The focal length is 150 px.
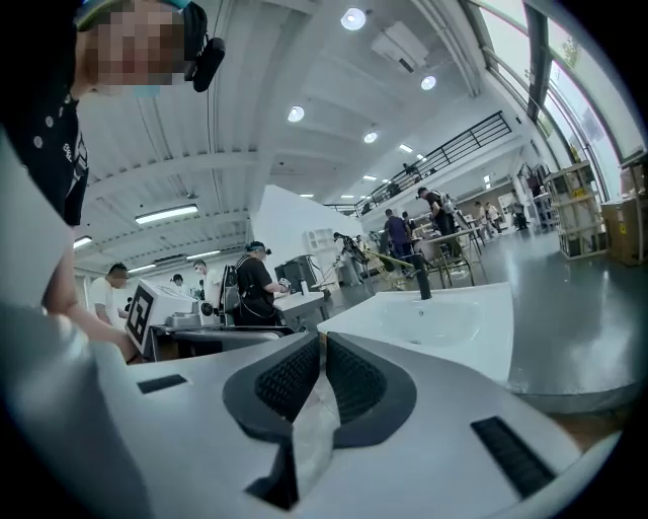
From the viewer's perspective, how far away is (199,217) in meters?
3.001

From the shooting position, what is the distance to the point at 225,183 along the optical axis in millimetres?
2346

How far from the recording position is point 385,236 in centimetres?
225.4

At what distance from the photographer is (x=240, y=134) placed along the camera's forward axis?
149.9cm

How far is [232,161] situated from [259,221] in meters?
1.780

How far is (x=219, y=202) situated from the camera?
279.2 centimetres

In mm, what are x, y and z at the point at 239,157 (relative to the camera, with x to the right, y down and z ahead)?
(-1166, -1417, 1759)

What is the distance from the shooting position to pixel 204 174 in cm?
189.7

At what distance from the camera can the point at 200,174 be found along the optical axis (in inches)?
73.33

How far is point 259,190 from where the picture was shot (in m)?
2.542

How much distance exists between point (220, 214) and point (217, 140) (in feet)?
7.395

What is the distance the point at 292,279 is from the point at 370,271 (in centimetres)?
161.9

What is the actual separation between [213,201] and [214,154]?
138.1cm

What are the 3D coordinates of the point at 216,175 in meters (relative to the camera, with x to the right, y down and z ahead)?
(-1.761, -1.369, 2.045)

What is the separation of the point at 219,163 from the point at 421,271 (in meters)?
2.461

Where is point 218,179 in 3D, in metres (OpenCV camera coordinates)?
(-1.799, -1.355, 2.161)

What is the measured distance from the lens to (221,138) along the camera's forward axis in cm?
143.2
